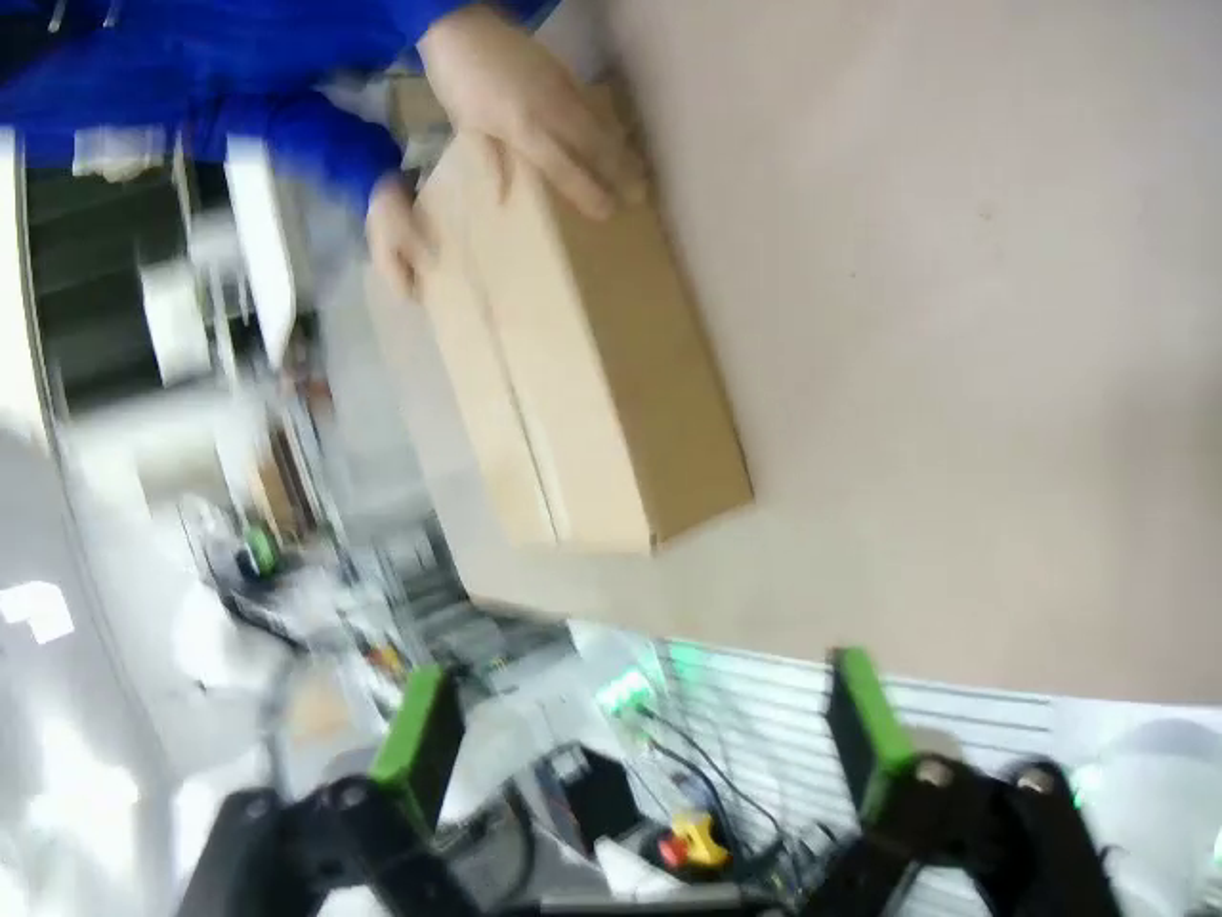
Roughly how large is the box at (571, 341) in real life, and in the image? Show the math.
Actual size ≈ 28.2 cm
Edges: (512, 168), (643, 551)
Size in pixels = √((643 − 512)² + (551 − 168)²) = 405 px
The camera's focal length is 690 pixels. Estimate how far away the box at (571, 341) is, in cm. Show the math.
Distance = focal length × actual size ÷ size in pixels = 690 × 28.2 ÷ 405 = 48.0 cm
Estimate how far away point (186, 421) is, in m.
4.69
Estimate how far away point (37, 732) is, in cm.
244.5
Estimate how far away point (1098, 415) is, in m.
0.29
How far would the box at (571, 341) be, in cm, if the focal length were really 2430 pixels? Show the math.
Distance = focal length × actual size ÷ size in pixels = 2430 × 28.2 ÷ 405 = 169.2 cm
